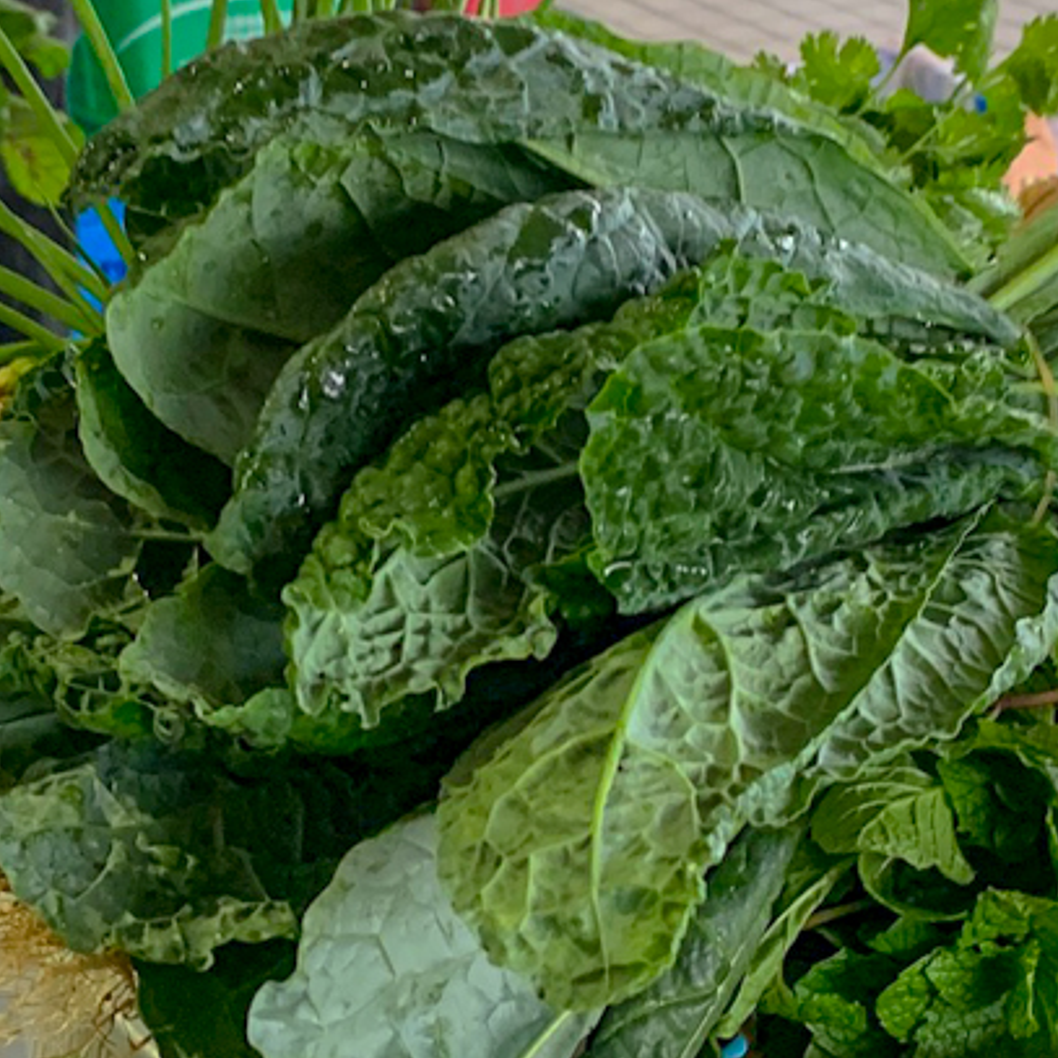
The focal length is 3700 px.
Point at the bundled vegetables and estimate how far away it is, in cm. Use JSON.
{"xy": [627, 632], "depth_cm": 89.9}
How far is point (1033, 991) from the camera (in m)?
0.935
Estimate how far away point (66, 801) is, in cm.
90.9
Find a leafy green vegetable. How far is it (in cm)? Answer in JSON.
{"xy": [718, 744], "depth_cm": 84.4}
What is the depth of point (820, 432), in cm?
85.8
